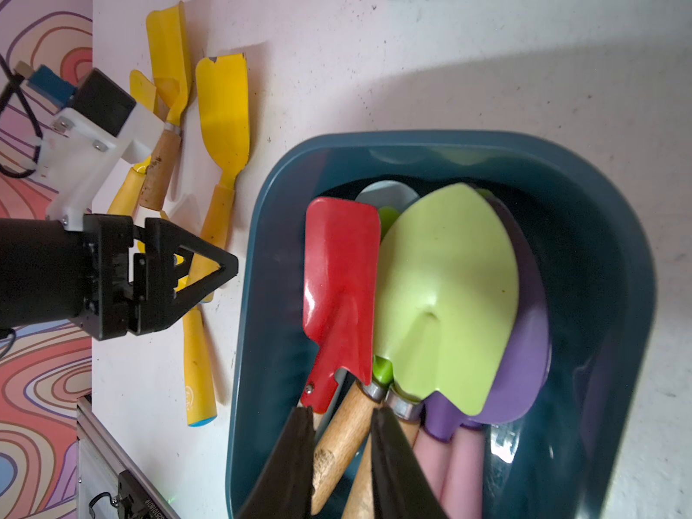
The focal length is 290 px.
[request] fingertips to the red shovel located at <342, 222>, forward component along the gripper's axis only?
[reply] About 0.088 metres, forward only.
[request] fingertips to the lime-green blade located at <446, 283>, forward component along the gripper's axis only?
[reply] About 0.053 metres, forward only.
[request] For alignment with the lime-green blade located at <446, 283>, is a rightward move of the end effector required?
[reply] Yes.
